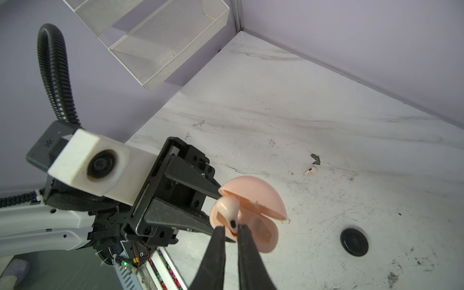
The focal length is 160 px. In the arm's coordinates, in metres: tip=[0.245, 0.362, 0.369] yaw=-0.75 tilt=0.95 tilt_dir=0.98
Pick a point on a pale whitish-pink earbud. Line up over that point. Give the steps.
Pale whitish-pink earbud: pixel (228, 203)
Going straight down, the gripper lands at: (260, 232)
Gap right in the picture ≈ -0.002 m
Gap up in the picture ≈ 0.017 m
Picture right, in the arm's axes = (cos(yaw), sin(yaw)) = (cos(-0.75), sin(-0.75)) = (0.732, -0.682)
Picture up, in the arm's axes = (-sin(yaw), cos(yaw)) = (0.682, 0.732)
Move = gap right * picture right + gap up * picture up = -0.002 * (0.732, -0.682) + 0.017 * (0.682, 0.732) = (0.010, 0.014) m
New position = tip + move = (0.245, 0.362) + (0.010, 0.014) = (0.255, 0.376) m
Distance to move = sqrt(0.010^2 + 0.014^2) = 0.017 m
Lined up before the move (within 0.02 m)? 0.017 < 0.02, so yes
